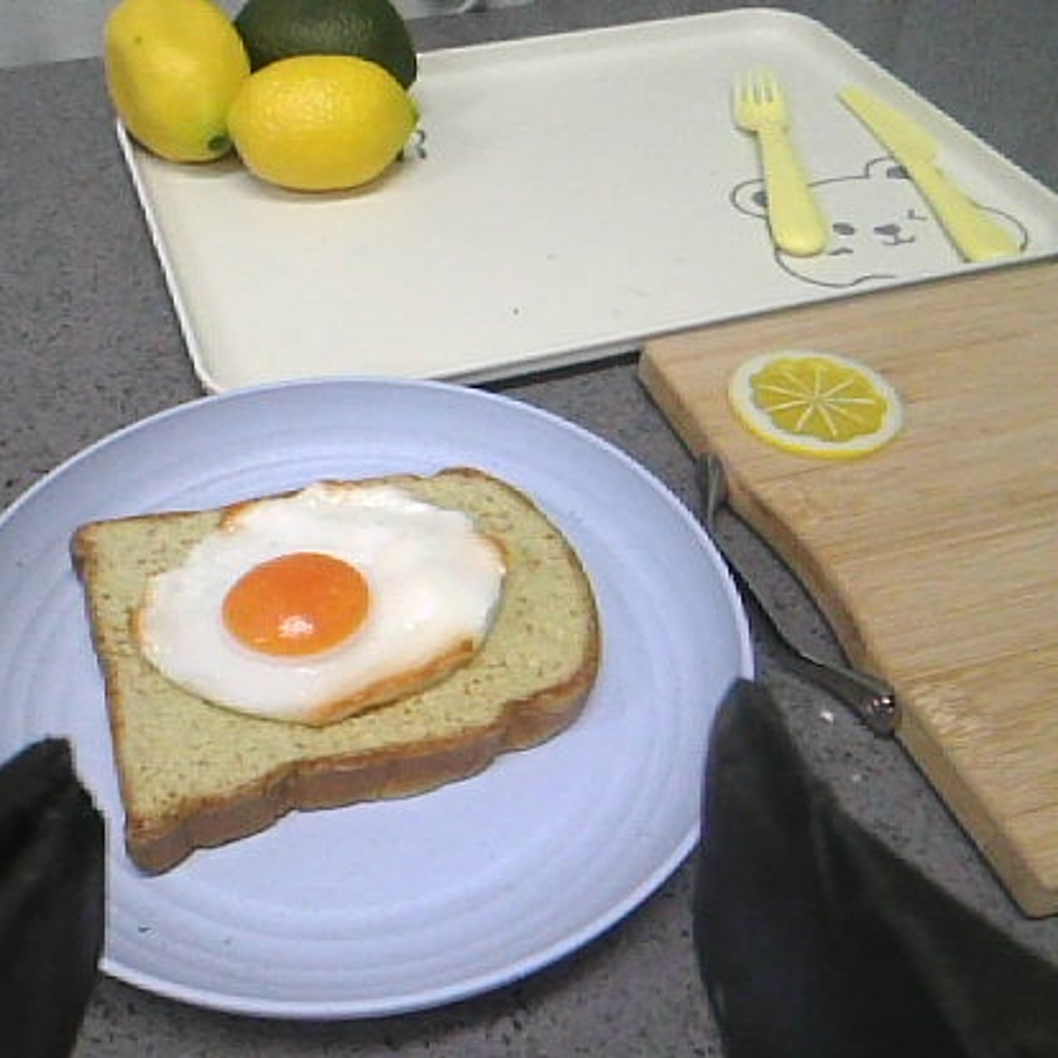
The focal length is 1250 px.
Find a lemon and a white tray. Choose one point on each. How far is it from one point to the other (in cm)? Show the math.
Lemon: at (177, 57), depth ≈ 55.1 cm
White tray: at (573, 218), depth ≈ 55.7 cm
Offset across the image ≈ 18.7 cm
Depth offset = 55.7 - 55.1 = 0.6 cm
Distance = sqrt(offset across the image^2 + depth offset^2) = sqrt(18.7^2 + 0.6^2) = 18.7 cm
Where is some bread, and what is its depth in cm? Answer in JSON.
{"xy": [210, 773], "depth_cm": 32.0}
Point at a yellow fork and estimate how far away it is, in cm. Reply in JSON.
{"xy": [757, 95], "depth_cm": 62.5}
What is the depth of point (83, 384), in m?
0.476
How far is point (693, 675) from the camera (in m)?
0.352
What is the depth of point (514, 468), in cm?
41.2
